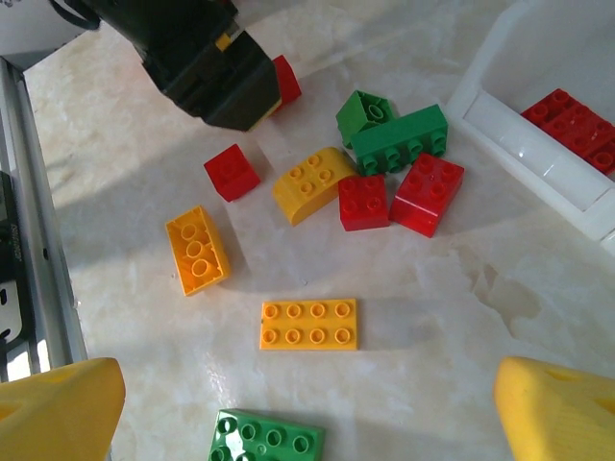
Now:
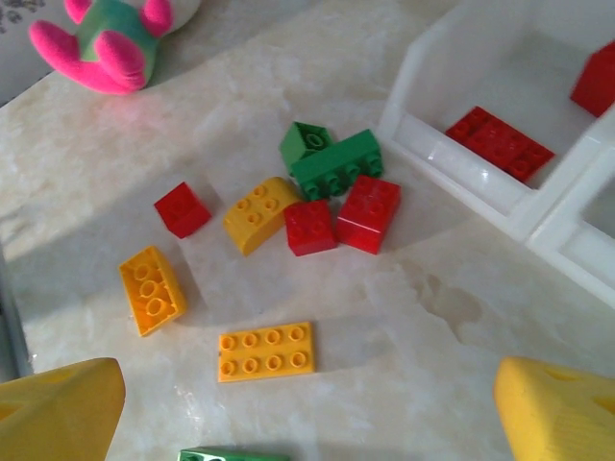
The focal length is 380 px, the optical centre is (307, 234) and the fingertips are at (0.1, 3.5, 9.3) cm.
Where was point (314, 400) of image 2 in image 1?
[355, 377]
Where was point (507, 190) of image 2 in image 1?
[587, 184]
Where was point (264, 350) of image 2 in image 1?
[307, 322]
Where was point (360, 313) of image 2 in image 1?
[409, 296]
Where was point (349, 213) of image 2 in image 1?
[407, 193]
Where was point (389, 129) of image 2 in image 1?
[460, 106]
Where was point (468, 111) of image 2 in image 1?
[548, 93]
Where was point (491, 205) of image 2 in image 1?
[566, 197]
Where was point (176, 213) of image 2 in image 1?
[225, 176]
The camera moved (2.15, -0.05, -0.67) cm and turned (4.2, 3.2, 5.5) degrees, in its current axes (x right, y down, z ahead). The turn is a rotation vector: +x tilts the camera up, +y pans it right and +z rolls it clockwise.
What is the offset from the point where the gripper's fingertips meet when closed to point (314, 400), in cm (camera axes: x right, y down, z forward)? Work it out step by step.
In image 1: (355, 377)
Lens distortion: small
Without the rotation = (355, 377) rotated by (-4.2, -3.2, -5.5) degrees = (350, 404)
Disparity in x = 350 - 314 = 36 px
Pixels from centre = 350 - 307 = 43 px
Depth = (focal length × move right - pixels from centre × move ahead) / disparity = (380 × 2.15 - 43 × (-0.67)) / 36 = (817 - (-28.81)) / 36 = 845.81 / 36 = 23.5 cm
Right of the camera = (x - centre x) × depth / focal length = (314 - 307) × 23.5 / 380 = 0.4 cm
Down from the camera = (y - centre y) × depth / focal length = (400 - 234) × 23.5 / 380 = 10.3 cm
Offset = (right, down, depth) - fingertips = (0.4, 10.3, 23.5) - (0.1, 3.5, 9.3) = (0.3, 6.8, 14.2) cm
Between the fingers? no
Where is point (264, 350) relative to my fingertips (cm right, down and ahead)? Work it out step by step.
In image 1: (307, 322)
Lens distortion: small
Without the rotation = (307, 322) rotated by (-4.2, -3.2, -5.5) degrees = (296, 353)
Disparity in x = 296 - 264 = 32 px
Pixels from centre = 296 - 307 = -11 px
Depth = (focal length × move right - pixels from centre × move ahead) / disparity = (380 × 2.15 - (-11) × (-0.67)) / 32 = (817 - 7.37) / 32 = 809.63 / 32 = 25.3 cm
Right of the camera = (x - centre x) × depth / focal length = (264 - 307) × 25.3 / 380 = -2.9 cm
Down from the camera = (y - centre y) × depth / focal length = (350 - 234) × 25.3 / 380 = 7.7 cm
Offset = (right, down, depth) - fingertips = (-2.9, 7.7, 25.3) - (0.1, 3.5, 9.3) = (-3.0, 4.2, 16.0) cm
Between the fingers? no
